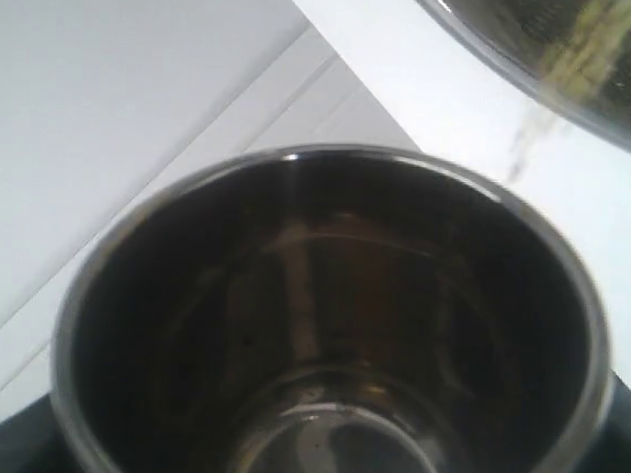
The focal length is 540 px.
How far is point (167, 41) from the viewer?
81.6 centimetres

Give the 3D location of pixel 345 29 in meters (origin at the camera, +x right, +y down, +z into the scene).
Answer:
(0.021, -0.145, 0.373)

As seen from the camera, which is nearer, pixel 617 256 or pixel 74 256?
pixel 617 256

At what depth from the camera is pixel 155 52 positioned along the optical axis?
31.99 inches

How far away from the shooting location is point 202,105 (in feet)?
2.776

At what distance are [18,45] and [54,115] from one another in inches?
3.96

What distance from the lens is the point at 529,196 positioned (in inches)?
13.73

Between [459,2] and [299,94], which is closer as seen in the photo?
[459,2]

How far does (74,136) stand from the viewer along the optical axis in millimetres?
795

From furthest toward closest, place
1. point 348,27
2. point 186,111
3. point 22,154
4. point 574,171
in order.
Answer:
1. point 186,111
2. point 22,154
3. point 348,27
4. point 574,171

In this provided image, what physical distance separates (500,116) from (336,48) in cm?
16.8

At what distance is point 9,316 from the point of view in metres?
0.812

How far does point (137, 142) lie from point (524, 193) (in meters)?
0.635

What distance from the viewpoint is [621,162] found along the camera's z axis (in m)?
0.244

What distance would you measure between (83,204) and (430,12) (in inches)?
30.16

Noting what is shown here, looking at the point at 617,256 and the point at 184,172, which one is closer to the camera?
the point at 617,256

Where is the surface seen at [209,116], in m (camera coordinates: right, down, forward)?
(-0.168, -0.189, 0.851)

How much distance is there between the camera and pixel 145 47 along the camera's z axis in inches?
31.76

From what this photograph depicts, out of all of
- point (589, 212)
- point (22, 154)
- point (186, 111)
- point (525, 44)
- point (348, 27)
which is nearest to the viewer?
point (525, 44)

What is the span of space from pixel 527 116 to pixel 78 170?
701 mm

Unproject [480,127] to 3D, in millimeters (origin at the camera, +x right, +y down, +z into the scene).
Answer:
(101, -67, 327)

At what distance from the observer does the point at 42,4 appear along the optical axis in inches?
29.25

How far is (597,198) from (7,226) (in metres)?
0.772
